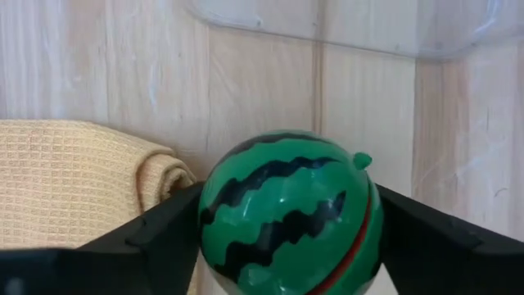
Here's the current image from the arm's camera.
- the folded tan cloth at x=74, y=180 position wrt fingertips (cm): left: 9, then up: 1, then back: 0
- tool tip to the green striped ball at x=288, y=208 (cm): 4
